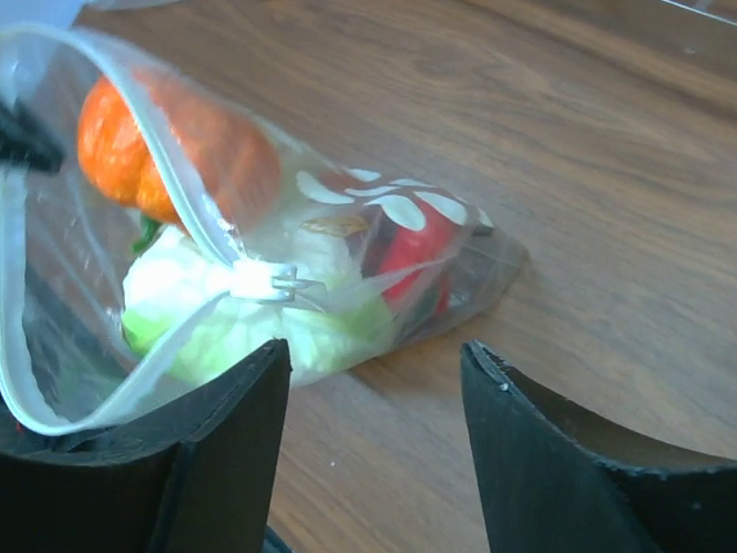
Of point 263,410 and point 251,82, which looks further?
point 251,82

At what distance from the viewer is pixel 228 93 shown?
0.488 m

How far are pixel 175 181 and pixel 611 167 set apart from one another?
0.877 feet

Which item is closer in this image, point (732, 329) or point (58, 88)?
point (58, 88)

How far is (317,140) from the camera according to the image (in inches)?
16.98

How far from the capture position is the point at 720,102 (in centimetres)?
30.5

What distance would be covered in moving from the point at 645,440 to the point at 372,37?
0.421m

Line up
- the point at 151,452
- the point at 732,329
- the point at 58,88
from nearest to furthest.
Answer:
the point at 151,452, the point at 58,88, the point at 732,329

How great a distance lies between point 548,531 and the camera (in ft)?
0.237

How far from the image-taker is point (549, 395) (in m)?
0.098

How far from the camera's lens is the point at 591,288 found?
315mm

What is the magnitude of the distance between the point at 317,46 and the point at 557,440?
0.448 m

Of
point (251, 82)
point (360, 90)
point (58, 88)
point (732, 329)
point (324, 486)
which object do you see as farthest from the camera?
point (251, 82)

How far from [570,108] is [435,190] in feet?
0.350

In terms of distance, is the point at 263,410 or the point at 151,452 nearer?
the point at 151,452

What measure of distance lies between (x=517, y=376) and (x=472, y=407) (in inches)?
1.00

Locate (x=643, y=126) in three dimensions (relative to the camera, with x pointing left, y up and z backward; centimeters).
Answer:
(-17.7, 9.6, -32.2)

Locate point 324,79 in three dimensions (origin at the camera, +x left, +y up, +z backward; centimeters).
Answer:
(3.8, 17.1, -44.2)

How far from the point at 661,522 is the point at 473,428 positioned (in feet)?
0.264

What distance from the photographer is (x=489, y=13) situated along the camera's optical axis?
0.386 meters

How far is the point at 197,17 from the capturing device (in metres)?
0.531

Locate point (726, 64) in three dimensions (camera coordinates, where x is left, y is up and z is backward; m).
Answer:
(-0.221, 0.131, -0.308)

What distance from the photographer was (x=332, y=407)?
375mm
